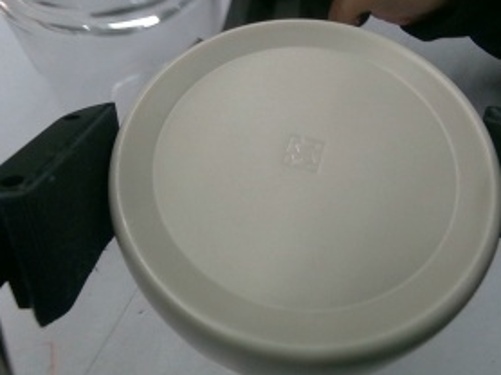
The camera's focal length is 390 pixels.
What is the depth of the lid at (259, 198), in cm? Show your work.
Real size: about 7.6 cm
Endpoints: (110, 198), (500, 198)
Size in the image = 500 - 110 = 390 px
Depth = focal length * real size / size in the image = 390 * 7.6 / 390 = 7.6 cm
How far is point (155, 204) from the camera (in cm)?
7.8
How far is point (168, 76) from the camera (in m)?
0.090
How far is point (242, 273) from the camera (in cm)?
7.1
